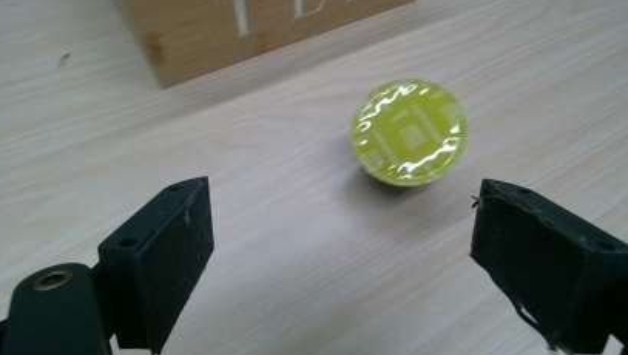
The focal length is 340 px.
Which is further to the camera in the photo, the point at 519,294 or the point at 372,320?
the point at 372,320

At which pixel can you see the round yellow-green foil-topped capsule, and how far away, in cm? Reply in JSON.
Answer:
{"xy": [409, 131], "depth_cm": 16.1}

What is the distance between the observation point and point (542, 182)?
0.607 feet

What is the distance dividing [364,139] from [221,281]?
9.4cm

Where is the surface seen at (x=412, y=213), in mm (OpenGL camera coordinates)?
(51, -19, -172)

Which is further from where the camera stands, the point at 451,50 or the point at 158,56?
the point at 451,50

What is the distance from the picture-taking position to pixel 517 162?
19.3 centimetres

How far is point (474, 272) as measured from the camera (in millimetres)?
155

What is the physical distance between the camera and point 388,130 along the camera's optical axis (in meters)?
0.163

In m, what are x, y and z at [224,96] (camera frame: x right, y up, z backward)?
(-0.059, 0.053, -0.221)

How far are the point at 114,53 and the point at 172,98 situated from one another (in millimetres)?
74

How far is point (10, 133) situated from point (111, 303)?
0.202m

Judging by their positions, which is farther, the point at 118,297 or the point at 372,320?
the point at 372,320

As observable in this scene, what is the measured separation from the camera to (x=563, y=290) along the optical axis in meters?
0.067

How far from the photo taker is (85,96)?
22.0cm

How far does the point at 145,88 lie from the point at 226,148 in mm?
82

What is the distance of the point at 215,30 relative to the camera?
0.216 m

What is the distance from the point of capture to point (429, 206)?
175 millimetres
